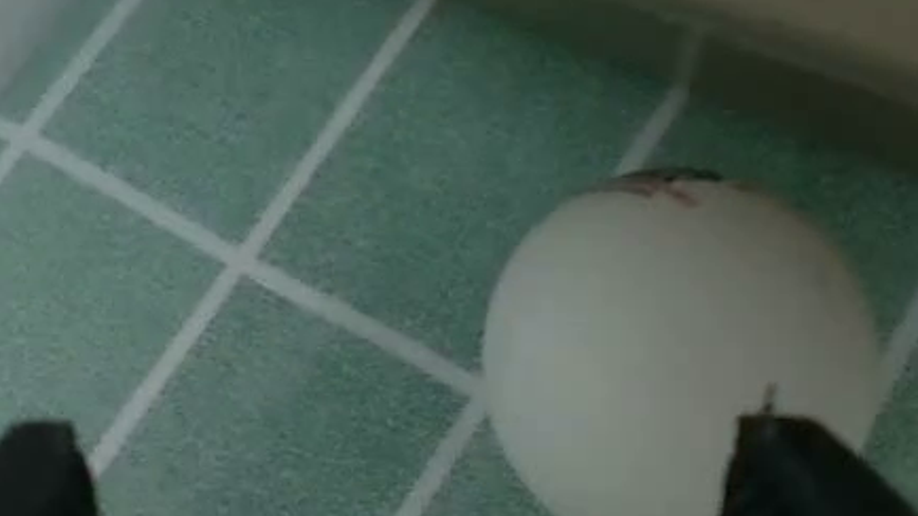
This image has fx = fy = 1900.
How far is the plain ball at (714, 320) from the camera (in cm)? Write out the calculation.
Physical size ~ 4.0 cm
Endpoints: (516, 472), (823, 237)
Apparent size = sqrt((823 - 516)**2 + (472 - 237)**2) = 387 px
Depth = focal length * physical size / apparent size = 1900 * 4.0 / 387 = 19.6 cm
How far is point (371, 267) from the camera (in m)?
0.251
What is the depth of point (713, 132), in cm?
24.3
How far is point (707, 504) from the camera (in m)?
0.189
